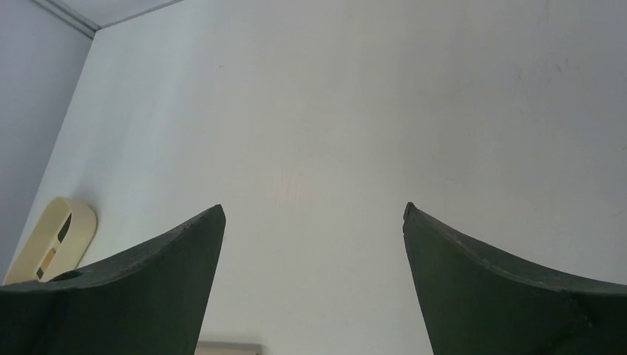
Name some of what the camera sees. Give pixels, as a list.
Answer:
- tray [55,239]

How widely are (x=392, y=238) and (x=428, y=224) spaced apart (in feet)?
0.66

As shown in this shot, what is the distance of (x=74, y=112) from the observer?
68.5 centimetres

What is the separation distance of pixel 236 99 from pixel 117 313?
0.43 metres

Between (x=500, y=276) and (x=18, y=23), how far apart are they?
964 millimetres

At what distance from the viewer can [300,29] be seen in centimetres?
45.1

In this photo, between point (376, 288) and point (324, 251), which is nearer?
point (376, 288)

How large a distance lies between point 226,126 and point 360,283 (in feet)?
0.95

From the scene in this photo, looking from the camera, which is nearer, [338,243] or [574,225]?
[574,225]

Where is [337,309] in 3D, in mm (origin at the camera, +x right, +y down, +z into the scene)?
(21, 131, 317)

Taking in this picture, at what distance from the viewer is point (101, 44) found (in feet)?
2.37

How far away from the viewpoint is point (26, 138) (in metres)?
0.68

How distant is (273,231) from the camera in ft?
1.23

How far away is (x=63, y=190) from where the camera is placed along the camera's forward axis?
60.9 centimetres

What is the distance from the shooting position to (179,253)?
0.10 m

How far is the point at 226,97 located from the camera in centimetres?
47.9

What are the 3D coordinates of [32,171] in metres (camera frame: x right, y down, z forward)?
(-0.621, -0.013, 0.689)

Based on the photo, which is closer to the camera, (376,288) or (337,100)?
(376,288)
